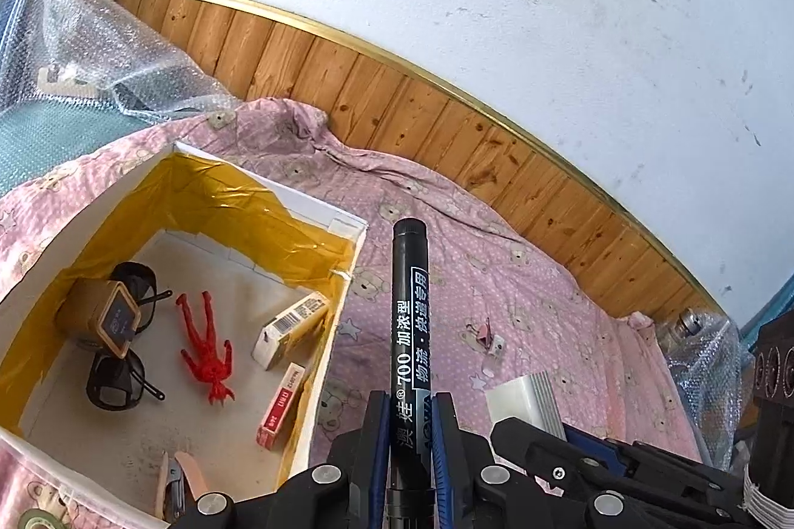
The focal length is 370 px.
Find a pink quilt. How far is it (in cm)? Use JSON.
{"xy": [561, 320], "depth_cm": 69.5}
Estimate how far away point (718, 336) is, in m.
0.808
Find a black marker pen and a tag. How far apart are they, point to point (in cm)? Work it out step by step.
Black marker pen: pixel (409, 380), depth ≈ 12.1 cm
Tag: pixel (485, 335), depth ≈ 52.8 cm
Gap across the image ≈ 11.1 cm
Depth gap = 52.8 − 12.1 = 40.7 cm
Straight-line distance = √(gap across the image² + depth gap²) = √(11.1² + 40.7²) = 42.2 cm
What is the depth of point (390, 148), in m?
0.667
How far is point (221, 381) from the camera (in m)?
0.298
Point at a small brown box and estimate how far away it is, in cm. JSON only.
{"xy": [103, 313], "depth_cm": 20.4}
